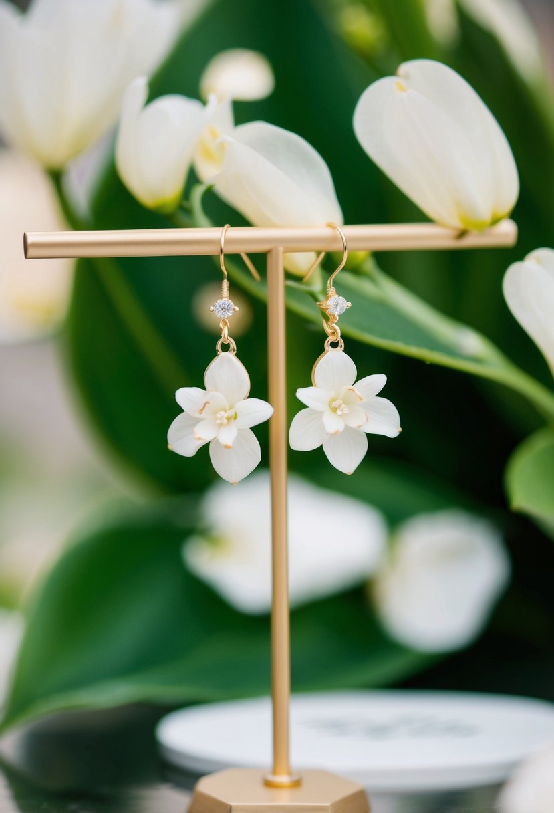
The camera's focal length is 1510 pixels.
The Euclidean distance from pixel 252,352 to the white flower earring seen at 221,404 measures 12.6 centimeters.
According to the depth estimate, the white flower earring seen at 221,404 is 26.3 centimeters from the camera.
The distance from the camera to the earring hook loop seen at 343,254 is 27.6 centimeters.
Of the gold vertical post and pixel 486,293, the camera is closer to the gold vertical post.
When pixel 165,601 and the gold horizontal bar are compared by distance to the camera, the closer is the gold horizontal bar.
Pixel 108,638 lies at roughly 34.5 centimeters from the camera.
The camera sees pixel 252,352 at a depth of 38.8 centimeters.
